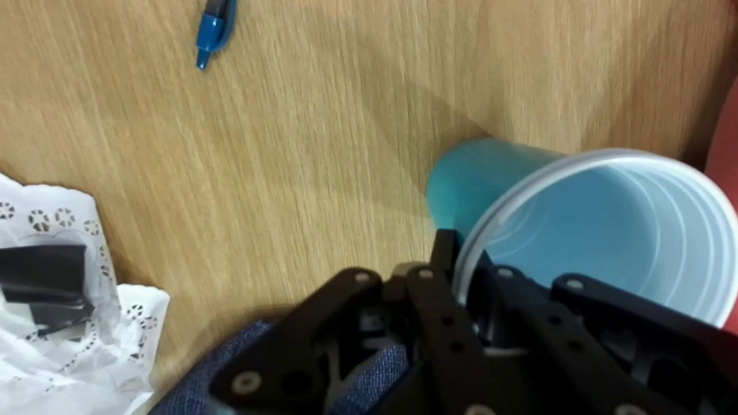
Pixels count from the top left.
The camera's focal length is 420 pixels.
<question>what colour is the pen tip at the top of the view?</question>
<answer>The pen tip is blue.</answer>
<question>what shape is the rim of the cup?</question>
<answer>The cup's rim is round.</answer>
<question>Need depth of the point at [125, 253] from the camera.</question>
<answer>approximately 0.282 m</answer>
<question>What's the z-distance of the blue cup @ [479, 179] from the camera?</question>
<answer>approximately 0.187 m</answer>
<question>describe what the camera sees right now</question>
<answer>A black gripper is at a light blue cup on a wooden surface, with a pen, a lacy white doily under clear plastic and a black item, some dark blue fabric and part of a red object around it.</answer>
